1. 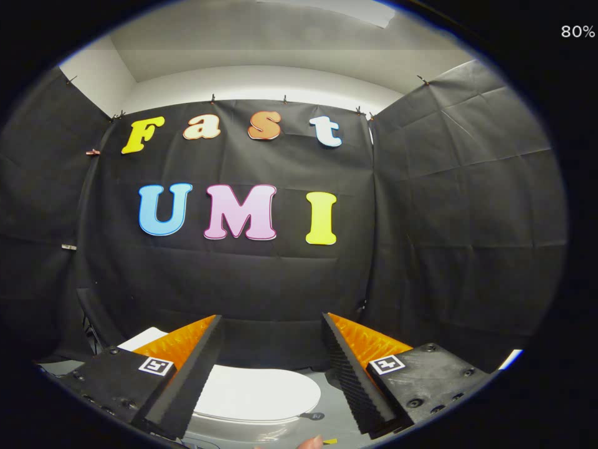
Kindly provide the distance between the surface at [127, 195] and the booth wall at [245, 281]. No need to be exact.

approx. 92 centimetres

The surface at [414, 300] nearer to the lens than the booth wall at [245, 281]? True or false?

true

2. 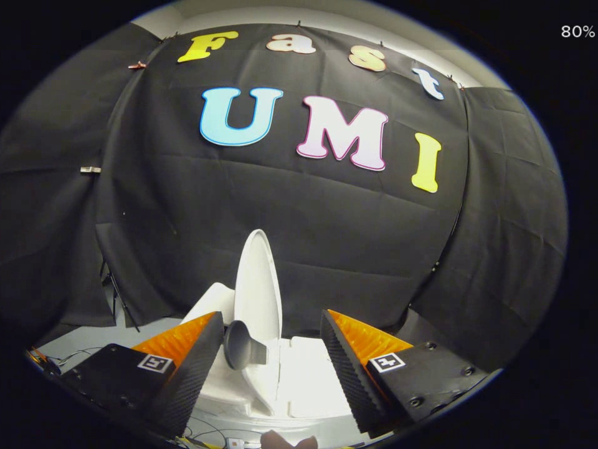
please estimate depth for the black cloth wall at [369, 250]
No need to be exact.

approx. 86 centimetres

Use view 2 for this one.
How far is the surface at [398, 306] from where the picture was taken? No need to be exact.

approx. 100 centimetres

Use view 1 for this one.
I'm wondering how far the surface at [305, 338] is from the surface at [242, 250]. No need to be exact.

approx. 68 centimetres

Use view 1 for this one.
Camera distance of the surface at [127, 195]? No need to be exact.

approx. 84 centimetres

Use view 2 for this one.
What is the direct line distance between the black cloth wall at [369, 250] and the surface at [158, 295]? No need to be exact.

approx. 117 centimetres

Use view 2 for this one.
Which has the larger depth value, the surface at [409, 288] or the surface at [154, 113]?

the surface at [409, 288]

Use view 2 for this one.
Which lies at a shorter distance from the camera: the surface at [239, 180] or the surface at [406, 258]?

the surface at [239, 180]

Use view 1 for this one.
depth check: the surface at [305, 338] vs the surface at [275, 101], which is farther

the surface at [275, 101]

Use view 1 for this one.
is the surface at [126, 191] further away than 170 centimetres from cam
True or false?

false

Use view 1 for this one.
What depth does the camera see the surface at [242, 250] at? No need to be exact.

approx. 95 centimetres

